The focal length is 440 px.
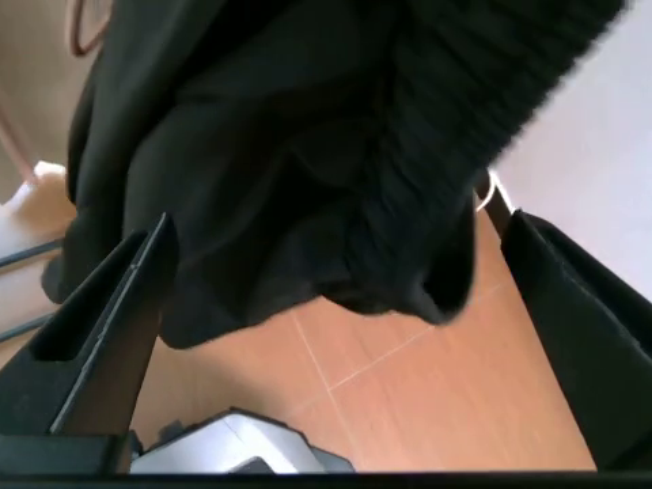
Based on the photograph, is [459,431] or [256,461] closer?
[256,461]

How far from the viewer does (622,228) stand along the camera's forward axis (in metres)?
1.146

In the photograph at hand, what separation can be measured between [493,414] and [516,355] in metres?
0.214

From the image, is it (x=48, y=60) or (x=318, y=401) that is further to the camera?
(x=318, y=401)

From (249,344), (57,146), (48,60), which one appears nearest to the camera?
(48,60)

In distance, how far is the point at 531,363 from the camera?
1460 mm

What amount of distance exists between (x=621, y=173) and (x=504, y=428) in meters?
0.796

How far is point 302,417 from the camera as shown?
3.755 ft

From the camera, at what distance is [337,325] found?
125.0 centimetres

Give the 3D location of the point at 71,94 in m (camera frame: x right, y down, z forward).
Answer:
(-0.461, -0.272, 0.778)

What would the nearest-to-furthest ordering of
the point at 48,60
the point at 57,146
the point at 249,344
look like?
the point at 48,60 → the point at 57,146 → the point at 249,344

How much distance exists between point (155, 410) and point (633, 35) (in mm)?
1387

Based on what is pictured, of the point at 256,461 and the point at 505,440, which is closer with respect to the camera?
the point at 256,461

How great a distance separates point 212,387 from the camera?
108.1 centimetres

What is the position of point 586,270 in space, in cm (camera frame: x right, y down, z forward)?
(9.1, 0.9, 15.8)

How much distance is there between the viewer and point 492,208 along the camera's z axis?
149.5 cm

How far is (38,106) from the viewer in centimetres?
77.2

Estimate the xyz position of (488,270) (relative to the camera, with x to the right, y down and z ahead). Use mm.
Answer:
(539, 87, 1499)

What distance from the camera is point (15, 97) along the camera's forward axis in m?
0.726

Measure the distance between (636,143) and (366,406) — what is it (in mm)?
938

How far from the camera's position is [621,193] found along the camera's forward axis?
112.3 centimetres

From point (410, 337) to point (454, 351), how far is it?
0.508ft

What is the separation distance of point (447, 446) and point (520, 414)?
28.7 cm
